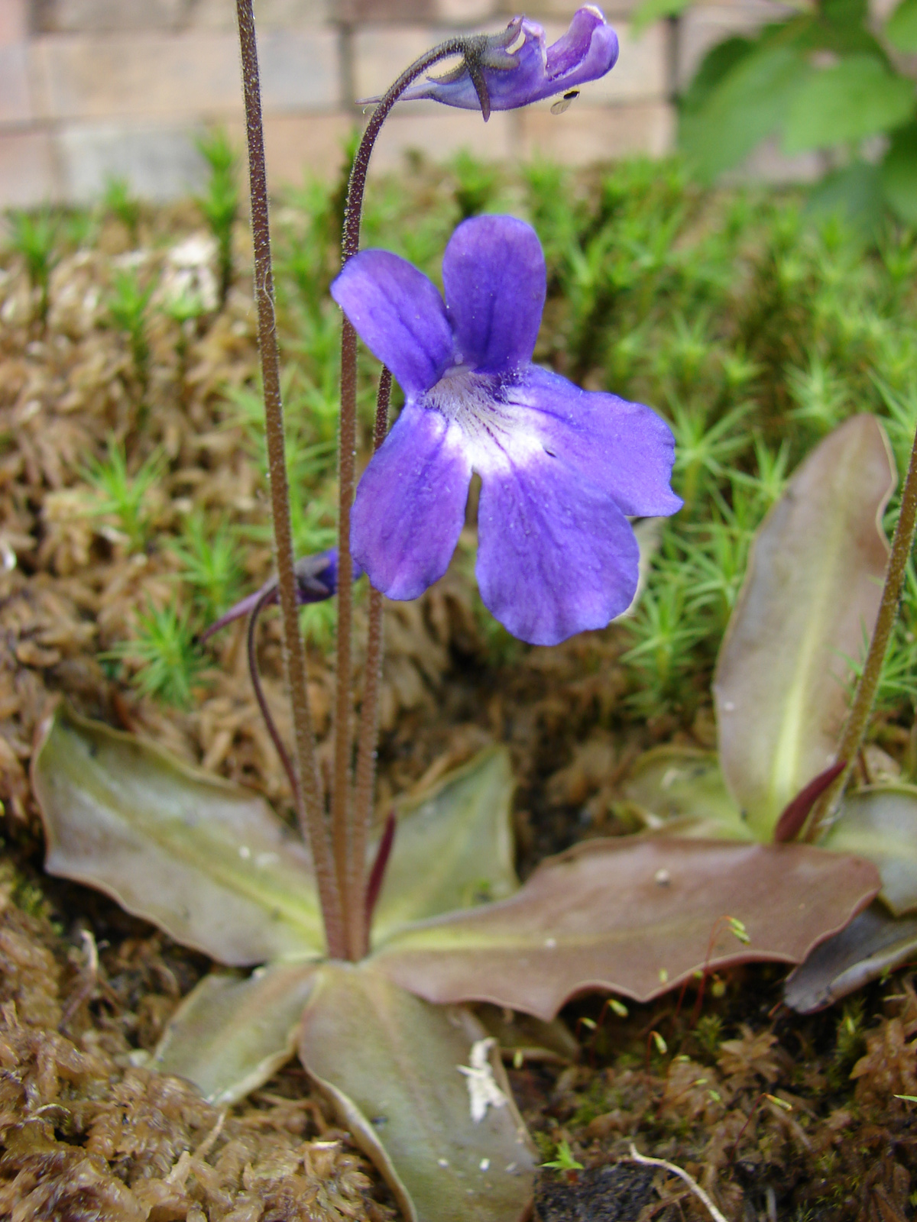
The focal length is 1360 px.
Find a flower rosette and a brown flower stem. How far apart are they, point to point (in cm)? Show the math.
Flower rosette: at (500, 440), depth ≈ 9.0 cm
Brown flower stem: at (342, 506), depth ≈ 10.1 cm
Gap across the image ≈ 1.2 cm
Depth gap = 10.1 − 9.0 = 1.1 cm
Straight-line distance = √(gap across the image² + depth gap²) = √(1.2² + 1.1²) = 1.6 cm
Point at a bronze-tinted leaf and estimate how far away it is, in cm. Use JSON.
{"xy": [630, 920], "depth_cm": 11.0}
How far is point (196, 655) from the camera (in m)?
0.132
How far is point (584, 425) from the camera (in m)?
0.091
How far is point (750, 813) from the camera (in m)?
0.116
